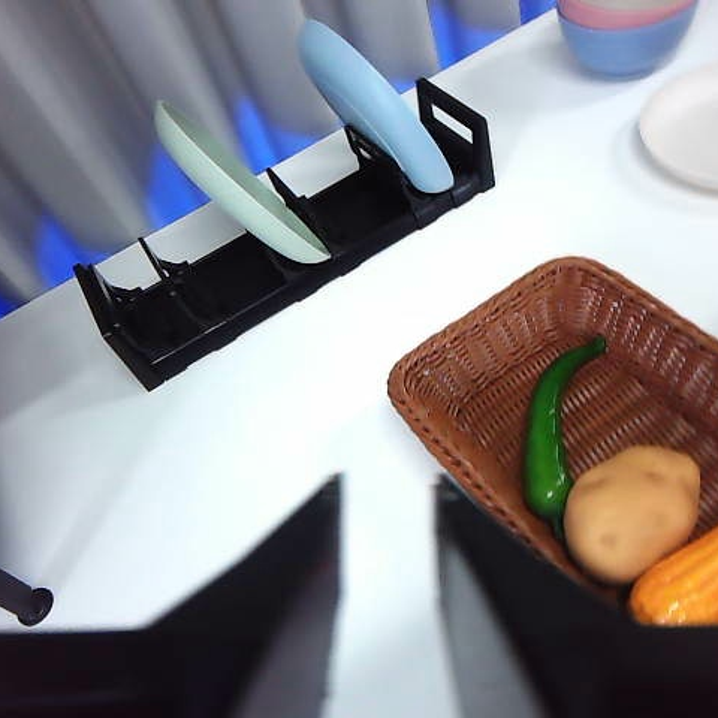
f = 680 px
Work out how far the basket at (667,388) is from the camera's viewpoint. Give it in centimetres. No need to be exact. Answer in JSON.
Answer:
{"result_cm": 49}
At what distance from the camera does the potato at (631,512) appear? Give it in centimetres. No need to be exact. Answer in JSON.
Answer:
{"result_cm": 39}
